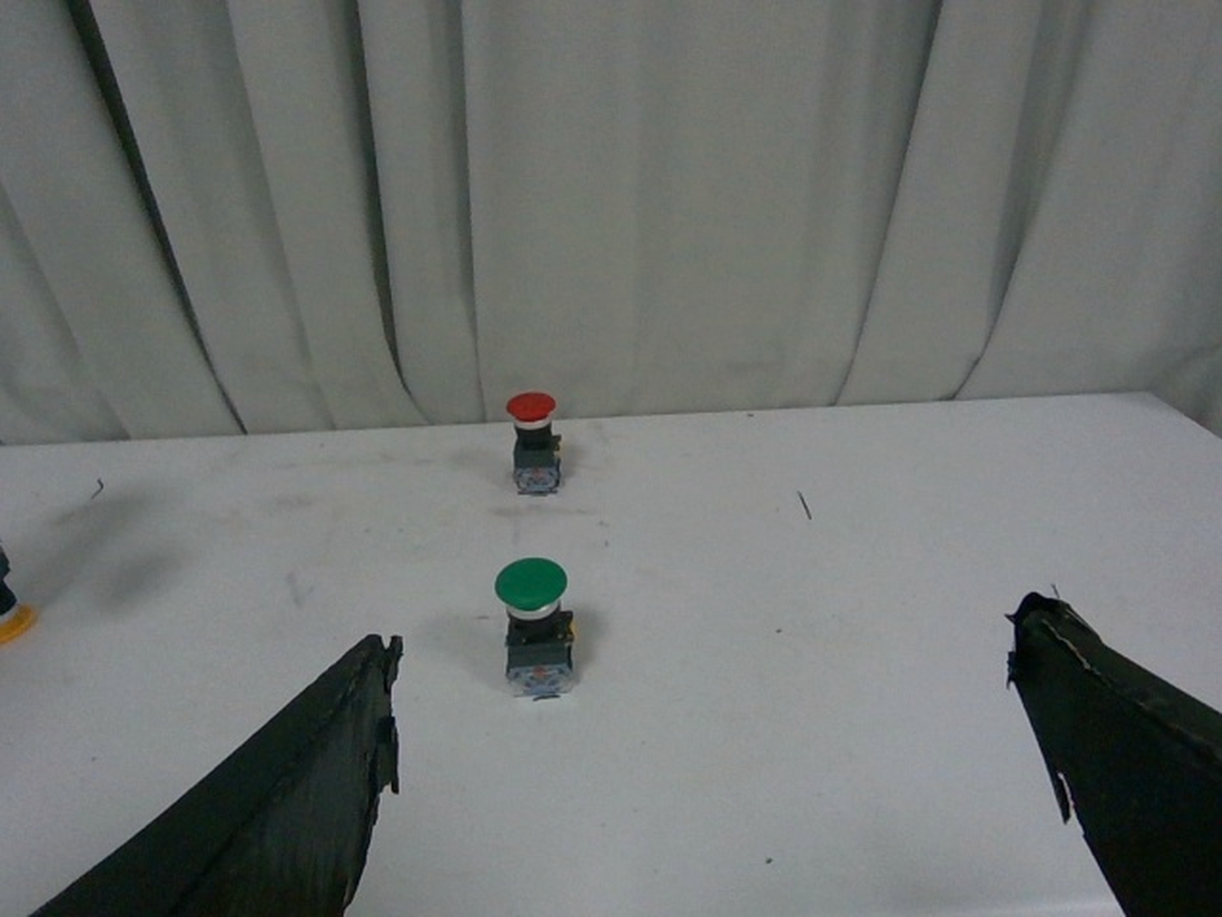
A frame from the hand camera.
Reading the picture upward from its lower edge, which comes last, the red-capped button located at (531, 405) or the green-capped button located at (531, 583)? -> The red-capped button.
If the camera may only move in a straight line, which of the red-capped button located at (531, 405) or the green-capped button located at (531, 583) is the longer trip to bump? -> The red-capped button.
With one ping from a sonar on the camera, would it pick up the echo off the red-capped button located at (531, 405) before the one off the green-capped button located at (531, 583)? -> No.
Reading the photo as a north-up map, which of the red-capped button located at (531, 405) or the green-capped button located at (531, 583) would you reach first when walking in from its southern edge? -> The green-capped button.
